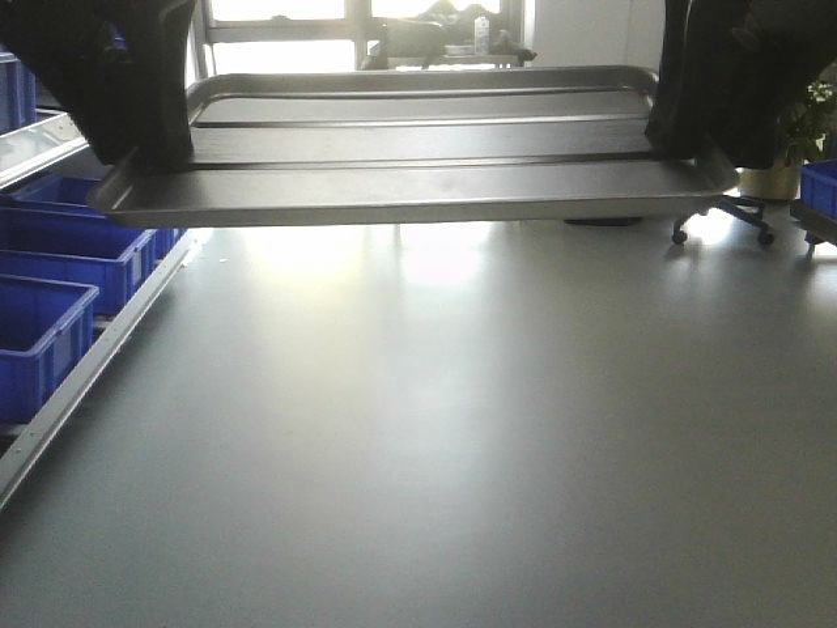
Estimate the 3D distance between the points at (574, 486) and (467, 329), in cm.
84.3
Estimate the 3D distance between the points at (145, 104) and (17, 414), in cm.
132.2
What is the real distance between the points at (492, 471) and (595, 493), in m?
0.232
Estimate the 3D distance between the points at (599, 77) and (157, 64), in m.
0.212
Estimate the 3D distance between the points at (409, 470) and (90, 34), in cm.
132.2
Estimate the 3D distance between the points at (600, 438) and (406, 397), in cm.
52.9
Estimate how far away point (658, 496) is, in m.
1.389
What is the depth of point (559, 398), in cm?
175.4
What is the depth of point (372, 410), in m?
1.759
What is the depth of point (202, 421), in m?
1.684
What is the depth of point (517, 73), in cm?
33.2
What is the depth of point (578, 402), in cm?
173.3
